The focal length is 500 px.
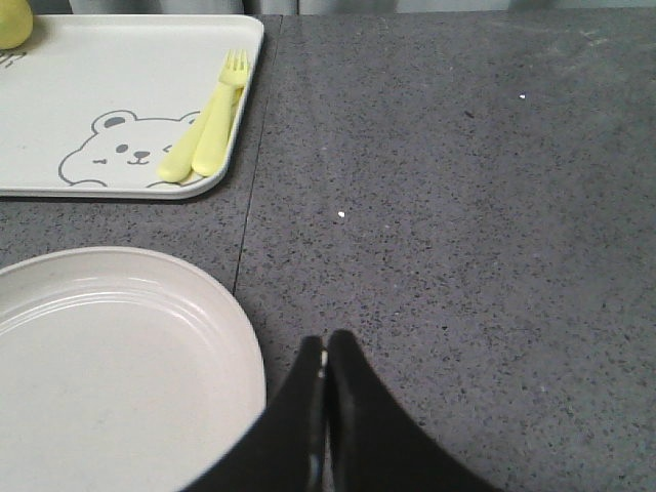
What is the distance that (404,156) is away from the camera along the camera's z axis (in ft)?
1.270

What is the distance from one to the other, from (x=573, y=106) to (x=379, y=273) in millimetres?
249

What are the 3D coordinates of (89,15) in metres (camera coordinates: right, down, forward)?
(-0.245, -0.227, 0.530)

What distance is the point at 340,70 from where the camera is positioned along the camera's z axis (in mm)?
477

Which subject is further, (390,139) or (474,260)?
(390,139)

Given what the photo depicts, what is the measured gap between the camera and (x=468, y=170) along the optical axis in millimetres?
374

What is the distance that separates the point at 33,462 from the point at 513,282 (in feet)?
0.880

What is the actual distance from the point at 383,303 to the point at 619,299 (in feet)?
0.443

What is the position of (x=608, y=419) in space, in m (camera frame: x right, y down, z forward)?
(0.136, 0.089, 0.245)

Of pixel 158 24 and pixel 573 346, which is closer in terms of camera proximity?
pixel 573 346

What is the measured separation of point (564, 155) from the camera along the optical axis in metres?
0.383

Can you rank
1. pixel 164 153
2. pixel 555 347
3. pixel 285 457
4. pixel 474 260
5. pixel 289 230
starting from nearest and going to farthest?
pixel 285 457, pixel 555 347, pixel 474 260, pixel 289 230, pixel 164 153

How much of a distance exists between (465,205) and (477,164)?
4.7 cm

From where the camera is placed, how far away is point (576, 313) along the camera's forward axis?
0.287 metres

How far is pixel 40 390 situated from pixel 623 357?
0.303 metres

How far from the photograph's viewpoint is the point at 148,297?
11.44 inches

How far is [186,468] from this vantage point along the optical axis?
23.2 centimetres

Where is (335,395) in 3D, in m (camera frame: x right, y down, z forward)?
(0.002, 0.028, 0.087)

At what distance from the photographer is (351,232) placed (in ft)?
1.094

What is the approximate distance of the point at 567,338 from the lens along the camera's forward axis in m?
0.276

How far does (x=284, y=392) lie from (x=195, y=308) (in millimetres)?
204

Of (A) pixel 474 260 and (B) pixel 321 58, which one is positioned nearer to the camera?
(A) pixel 474 260

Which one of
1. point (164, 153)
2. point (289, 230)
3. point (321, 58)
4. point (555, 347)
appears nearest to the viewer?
point (555, 347)
